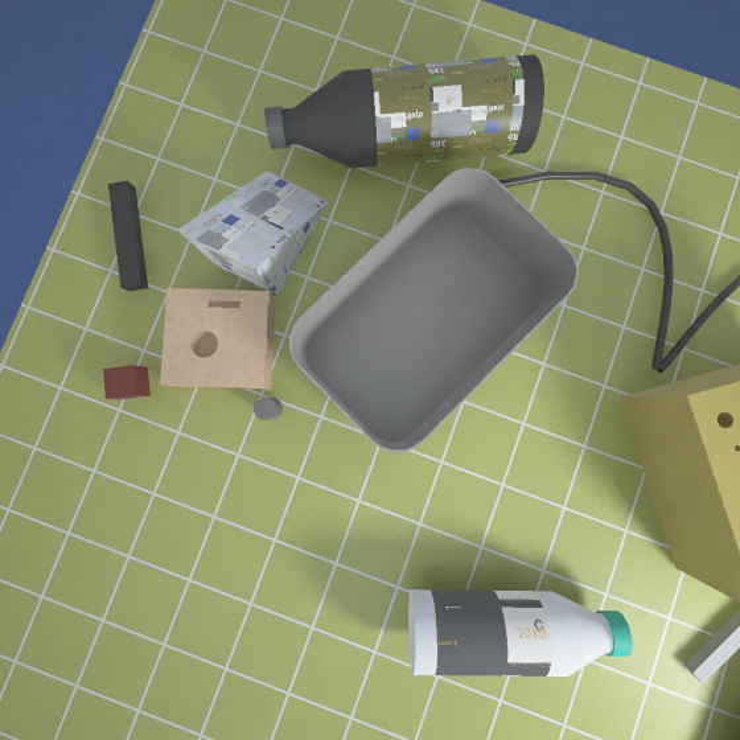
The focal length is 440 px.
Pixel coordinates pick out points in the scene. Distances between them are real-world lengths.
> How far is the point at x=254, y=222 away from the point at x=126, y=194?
5.1 inches
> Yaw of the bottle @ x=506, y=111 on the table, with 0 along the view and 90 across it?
84°
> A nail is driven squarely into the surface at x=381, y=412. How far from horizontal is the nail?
90°
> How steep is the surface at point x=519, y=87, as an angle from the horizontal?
13°
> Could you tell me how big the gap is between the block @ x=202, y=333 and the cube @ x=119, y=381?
0.8 inches
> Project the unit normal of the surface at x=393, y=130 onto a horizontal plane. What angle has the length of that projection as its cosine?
43°
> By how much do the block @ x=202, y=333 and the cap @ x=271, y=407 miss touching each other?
0.3 inches
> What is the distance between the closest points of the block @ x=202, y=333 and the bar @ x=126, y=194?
1.1 inches
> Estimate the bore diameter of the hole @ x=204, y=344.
0.8 inches
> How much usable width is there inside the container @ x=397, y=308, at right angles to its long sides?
4.7 inches
